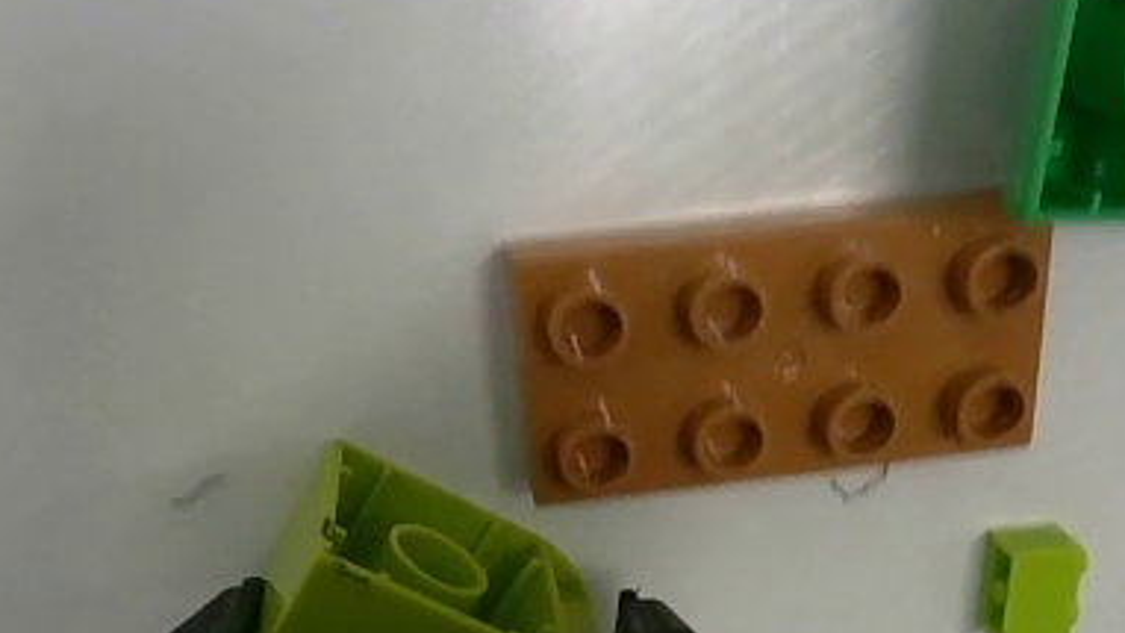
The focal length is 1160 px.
Suppose the tiny yellow-green lego @ (1035, 563) is moved to where the orange-brown brick @ (728, 348) now sits. Which way does it go in the image, left or right?

left

Which of the tiny yellow-green lego @ (1035, 563) or the orange-brown brick @ (728, 348) would throw a shadow covering more area if both stood equally far from a single light?

the orange-brown brick

When sorting by increasing size, is it an error if the orange-brown brick @ (728, 348) comes later than the tiny yellow-green lego @ (1035, 563)?

no

Tapping the orange-brown brick @ (728, 348) on its right side as the camera sees it: will that move the orange-brown brick @ (728, 348) away from the tiny yellow-green lego @ (1035, 563)?

yes

